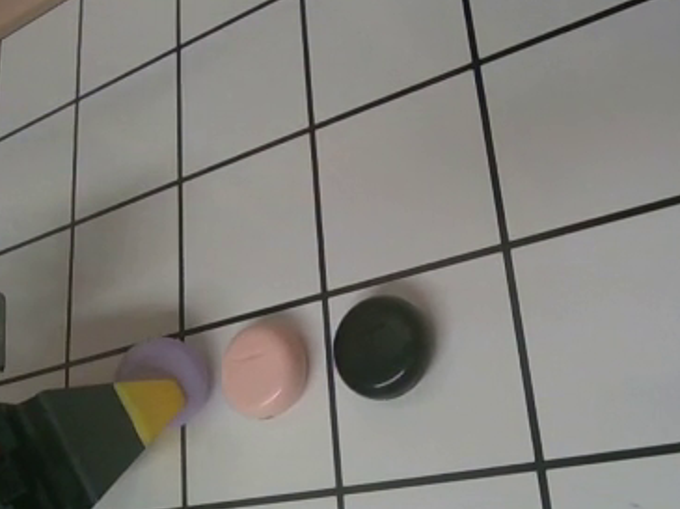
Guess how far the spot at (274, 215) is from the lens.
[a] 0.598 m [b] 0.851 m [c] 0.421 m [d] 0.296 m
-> c
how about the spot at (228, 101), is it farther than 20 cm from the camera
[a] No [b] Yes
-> b
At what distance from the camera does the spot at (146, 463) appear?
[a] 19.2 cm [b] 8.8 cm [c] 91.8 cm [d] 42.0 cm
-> d
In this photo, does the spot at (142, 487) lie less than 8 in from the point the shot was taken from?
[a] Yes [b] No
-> b
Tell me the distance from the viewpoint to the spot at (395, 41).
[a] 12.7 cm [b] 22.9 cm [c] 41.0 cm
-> c
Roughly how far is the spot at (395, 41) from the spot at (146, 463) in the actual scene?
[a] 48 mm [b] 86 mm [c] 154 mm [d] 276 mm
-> d
